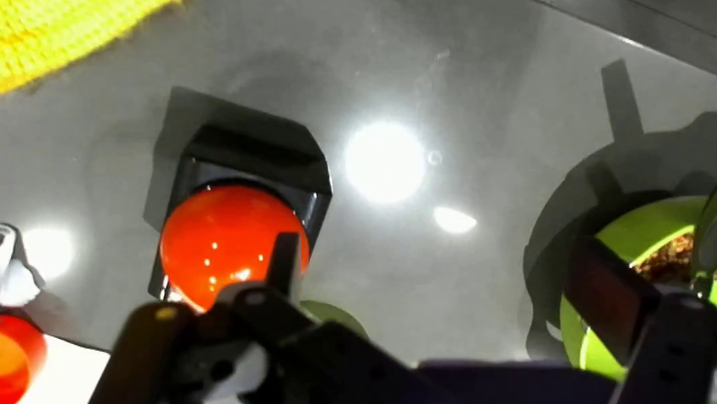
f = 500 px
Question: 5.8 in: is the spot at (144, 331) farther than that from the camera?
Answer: No.

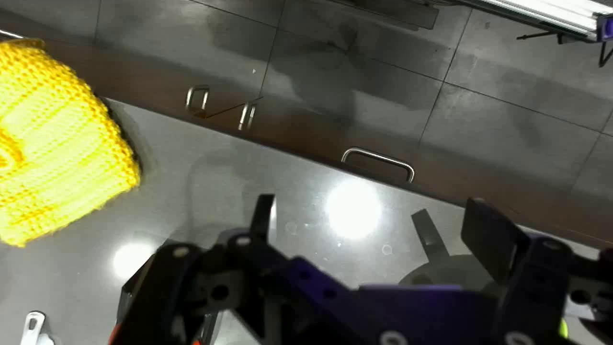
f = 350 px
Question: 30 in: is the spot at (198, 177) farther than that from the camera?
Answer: No.

